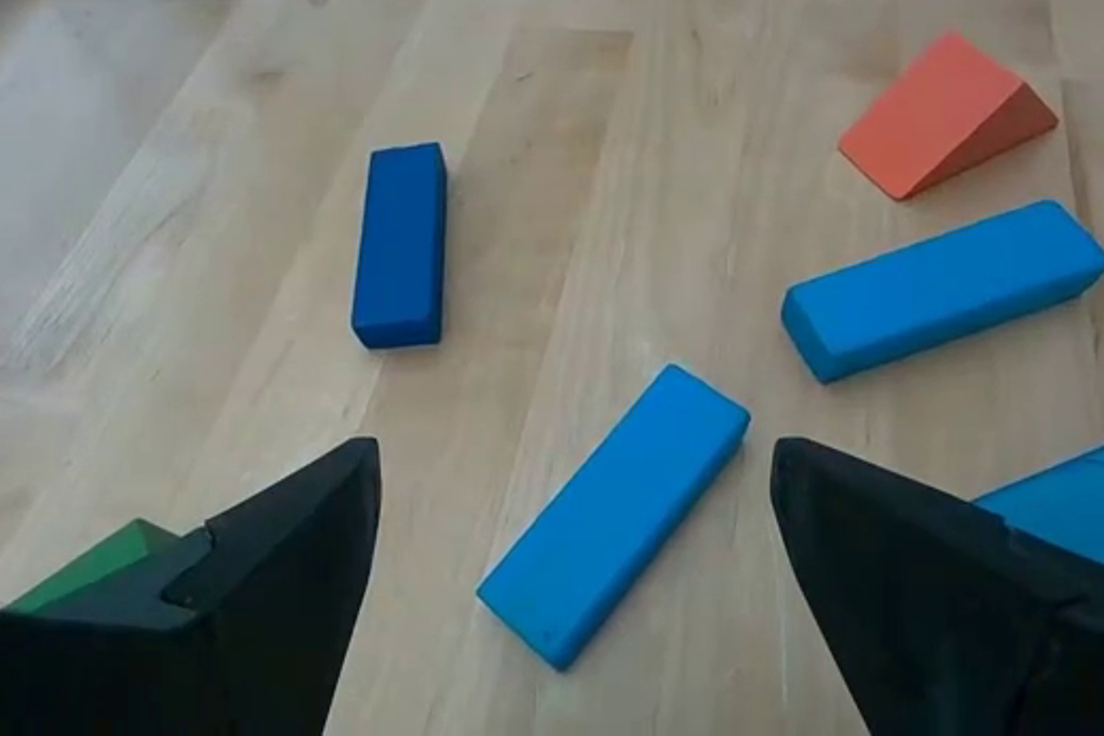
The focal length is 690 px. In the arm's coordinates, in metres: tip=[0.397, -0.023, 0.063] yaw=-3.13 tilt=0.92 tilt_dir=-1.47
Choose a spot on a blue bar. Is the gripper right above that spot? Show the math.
Blue bar: pixel (615, 515)
Spot straight below the gripper: (582, 574)
Offset right in the image ≈ 0.008 m
Offset up in the image ≈ 0.013 m
Image right, in the arm's axes = (cos(yaw), sin(yaw)) = (cos(-3.13), sin(-3.13)) = (-1.000, -0.012)
Image up, in the arm's axes = (-sin(yaw), cos(yaw)) = (0.012, -1.000)
Move = offset right × image right + offset up × image up = 0.008 × (-1.000, -0.012) + 0.013 × (0.012, -1.000) = (-0.008, -0.013) m
Goal = tip + move = (0.397, -0.023) + (-0.008, -0.013) = (0.389, -0.036) m
Length of the move = √((-0.008)² + (-0.013)²) = 0.015 m
Lined up (within 0.02 m)? 0.015 < 0.02, so yes
